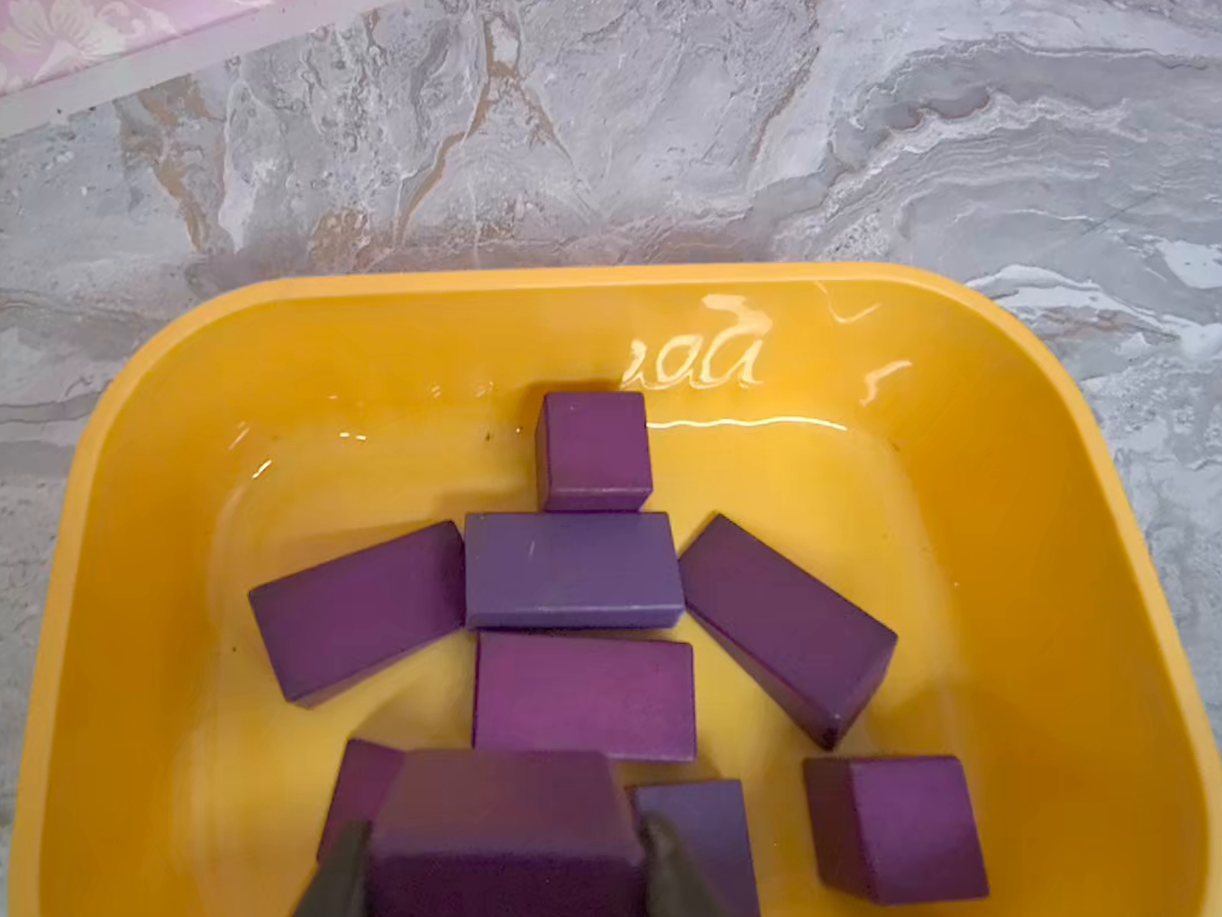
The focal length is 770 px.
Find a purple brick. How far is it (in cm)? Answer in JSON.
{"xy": [801, 638], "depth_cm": 21.3}
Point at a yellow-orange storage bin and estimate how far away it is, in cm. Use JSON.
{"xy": [862, 409], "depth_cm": 24.5}
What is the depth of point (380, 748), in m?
0.207
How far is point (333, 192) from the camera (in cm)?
28.4
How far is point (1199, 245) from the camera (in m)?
0.299
